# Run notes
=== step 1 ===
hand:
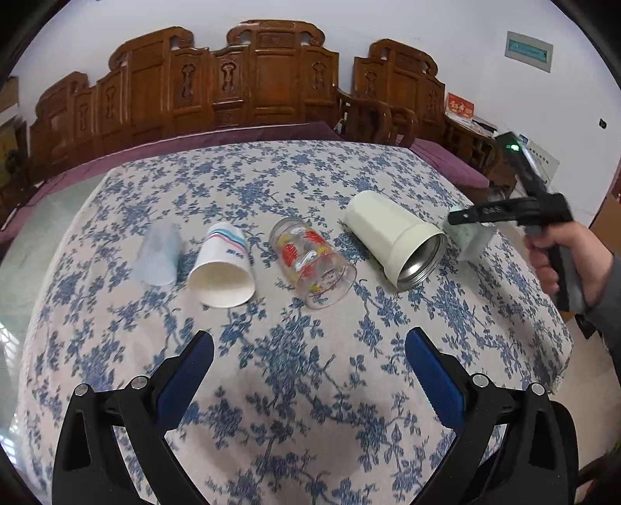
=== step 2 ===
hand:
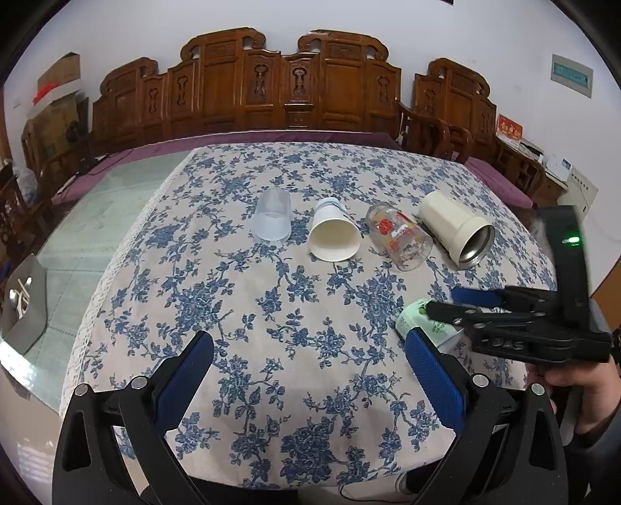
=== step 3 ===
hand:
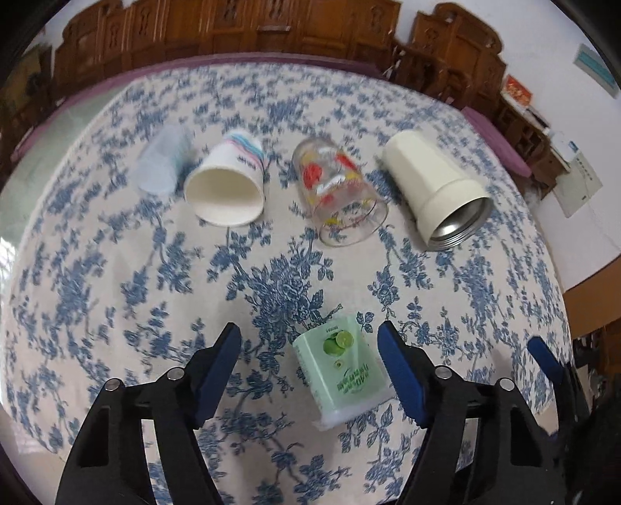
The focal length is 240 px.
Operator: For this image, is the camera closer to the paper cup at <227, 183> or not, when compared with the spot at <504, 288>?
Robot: Yes
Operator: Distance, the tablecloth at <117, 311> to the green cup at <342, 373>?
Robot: Roughly 7.8 inches
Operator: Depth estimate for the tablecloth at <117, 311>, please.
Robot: Roughly 6.3 inches
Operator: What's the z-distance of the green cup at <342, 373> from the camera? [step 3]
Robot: Roughly 5.1 inches
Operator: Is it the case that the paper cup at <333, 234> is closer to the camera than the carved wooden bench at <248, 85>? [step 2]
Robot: Yes
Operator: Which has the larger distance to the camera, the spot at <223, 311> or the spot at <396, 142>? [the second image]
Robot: The spot at <396, 142>
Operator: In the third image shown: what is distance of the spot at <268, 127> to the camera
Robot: Roughly 11.8 inches
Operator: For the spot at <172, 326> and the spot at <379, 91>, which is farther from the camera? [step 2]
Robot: The spot at <379, 91>
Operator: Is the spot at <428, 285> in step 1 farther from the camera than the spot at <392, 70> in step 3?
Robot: No
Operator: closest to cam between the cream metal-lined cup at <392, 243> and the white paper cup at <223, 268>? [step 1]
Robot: The white paper cup
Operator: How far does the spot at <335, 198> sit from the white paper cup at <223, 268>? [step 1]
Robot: Roughly 10.9 inches
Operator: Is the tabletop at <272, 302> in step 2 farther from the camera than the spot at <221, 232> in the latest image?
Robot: Yes
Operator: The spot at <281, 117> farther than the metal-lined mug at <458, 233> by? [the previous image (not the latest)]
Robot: Roughly 33.6 inches
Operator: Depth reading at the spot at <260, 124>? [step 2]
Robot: Roughly 46.2 inches
